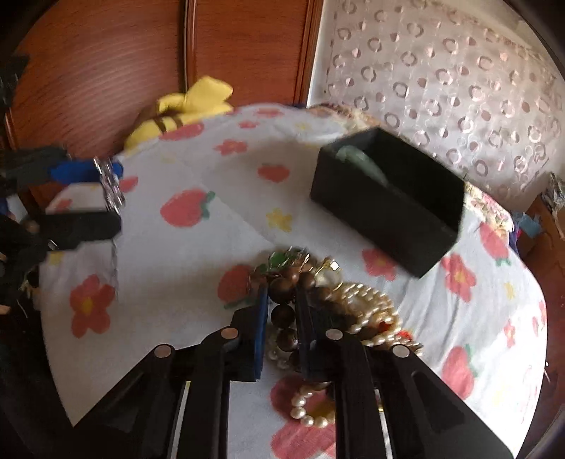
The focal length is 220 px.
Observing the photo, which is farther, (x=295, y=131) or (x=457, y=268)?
(x=295, y=131)

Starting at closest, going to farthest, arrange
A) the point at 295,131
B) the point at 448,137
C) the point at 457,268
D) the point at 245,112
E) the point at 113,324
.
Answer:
the point at 113,324, the point at 457,268, the point at 295,131, the point at 245,112, the point at 448,137

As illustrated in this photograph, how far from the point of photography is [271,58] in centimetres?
78.8

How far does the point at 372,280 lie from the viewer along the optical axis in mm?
153

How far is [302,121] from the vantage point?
0.334 metres

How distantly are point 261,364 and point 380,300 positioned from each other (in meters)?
0.092

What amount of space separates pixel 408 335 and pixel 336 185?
0.128 metres

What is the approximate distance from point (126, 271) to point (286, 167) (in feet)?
0.627

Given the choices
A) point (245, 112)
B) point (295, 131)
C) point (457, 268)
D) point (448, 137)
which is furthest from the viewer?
point (448, 137)

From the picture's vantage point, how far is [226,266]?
0.151 metres

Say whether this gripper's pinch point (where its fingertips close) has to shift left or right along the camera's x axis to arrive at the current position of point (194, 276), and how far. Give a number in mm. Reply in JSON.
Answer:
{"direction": "left", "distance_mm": 62}

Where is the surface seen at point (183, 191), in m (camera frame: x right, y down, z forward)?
(-0.097, -0.046, 0.198)

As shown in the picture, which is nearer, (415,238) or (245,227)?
(415,238)

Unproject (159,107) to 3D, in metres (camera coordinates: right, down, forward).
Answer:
(-0.338, -0.364, 0.453)

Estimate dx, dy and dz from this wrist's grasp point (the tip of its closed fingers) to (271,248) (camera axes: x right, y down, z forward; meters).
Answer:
(-0.009, -0.029, 0.035)

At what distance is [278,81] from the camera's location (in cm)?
93.0

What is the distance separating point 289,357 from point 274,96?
3.947 ft

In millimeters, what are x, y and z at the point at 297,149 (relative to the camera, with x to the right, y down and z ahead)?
(21, -115, 266)

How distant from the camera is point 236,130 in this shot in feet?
0.958

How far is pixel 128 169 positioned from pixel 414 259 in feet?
1.081

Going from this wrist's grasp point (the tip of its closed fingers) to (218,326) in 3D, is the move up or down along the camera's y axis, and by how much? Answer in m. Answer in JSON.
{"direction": "down", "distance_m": 0.018}

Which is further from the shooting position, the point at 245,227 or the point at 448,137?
the point at 448,137

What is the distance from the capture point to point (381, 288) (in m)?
0.150

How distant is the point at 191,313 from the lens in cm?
12.6

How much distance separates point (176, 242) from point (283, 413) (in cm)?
14.3

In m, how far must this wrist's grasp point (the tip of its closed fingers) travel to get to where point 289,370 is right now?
0.045

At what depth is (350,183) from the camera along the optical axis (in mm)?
159
